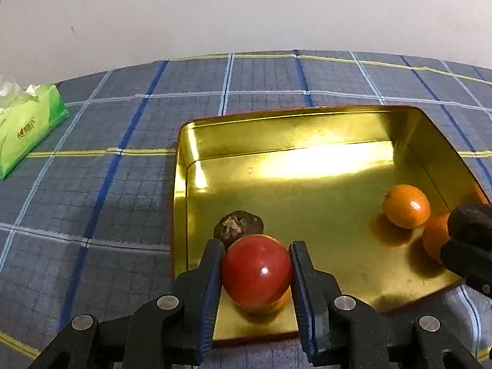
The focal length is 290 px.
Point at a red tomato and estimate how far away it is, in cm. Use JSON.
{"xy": [257, 265], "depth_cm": 10.0}
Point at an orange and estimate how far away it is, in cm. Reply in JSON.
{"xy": [406, 208], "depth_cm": 19.6}
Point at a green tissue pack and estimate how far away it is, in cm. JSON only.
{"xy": [19, 118], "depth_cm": 25.9}
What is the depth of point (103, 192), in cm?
24.6
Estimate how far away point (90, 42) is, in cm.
49.5
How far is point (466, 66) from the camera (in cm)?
46.4
